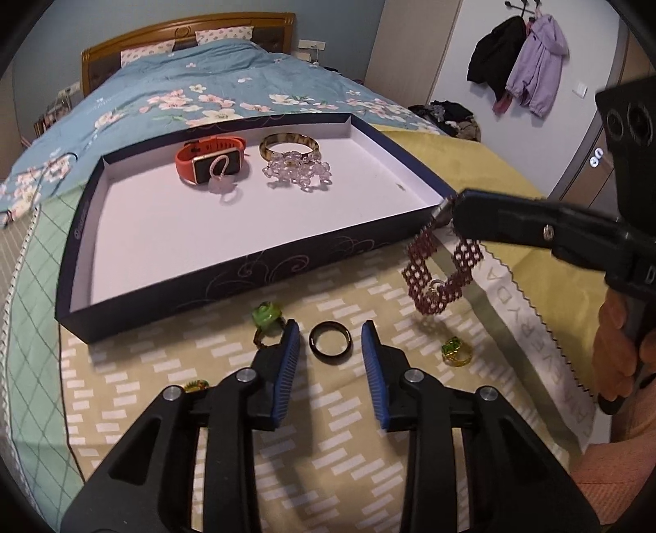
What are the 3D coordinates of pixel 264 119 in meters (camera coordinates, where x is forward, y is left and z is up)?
(0.233, 0.071, 0.156)

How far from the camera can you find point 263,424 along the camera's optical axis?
0.064 metres

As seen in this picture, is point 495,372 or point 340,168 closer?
point 495,372

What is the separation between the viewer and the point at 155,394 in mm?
89

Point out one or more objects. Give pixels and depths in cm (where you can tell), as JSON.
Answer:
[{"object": "green stone", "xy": [452, 345], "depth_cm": 12.8}, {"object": "green flower ring", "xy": [269, 318]}, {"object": "dark red beaded bracelet", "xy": [439, 271]}, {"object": "dark box lid tray", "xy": [230, 283], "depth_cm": 12.2}, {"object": "clear bead bracelet", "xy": [299, 170]}, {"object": "mottled bangle", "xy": [289, 146]}]

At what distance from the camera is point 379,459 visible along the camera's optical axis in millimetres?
91

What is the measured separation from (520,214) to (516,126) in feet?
5.504

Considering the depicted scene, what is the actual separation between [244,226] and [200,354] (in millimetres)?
91

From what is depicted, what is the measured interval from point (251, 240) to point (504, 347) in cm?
19.1

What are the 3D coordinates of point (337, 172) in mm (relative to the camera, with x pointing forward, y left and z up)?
(230, -7, 88)

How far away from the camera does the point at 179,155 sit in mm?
183

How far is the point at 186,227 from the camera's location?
6.12 inches

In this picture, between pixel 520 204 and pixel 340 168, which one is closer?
pixel 520 204

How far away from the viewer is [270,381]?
7.7cm

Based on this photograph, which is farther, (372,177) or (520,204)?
(372,177)

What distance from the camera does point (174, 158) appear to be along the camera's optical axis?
0.661 feet

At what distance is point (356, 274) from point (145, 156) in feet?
0.758

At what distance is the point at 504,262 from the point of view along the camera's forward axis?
19.6cm
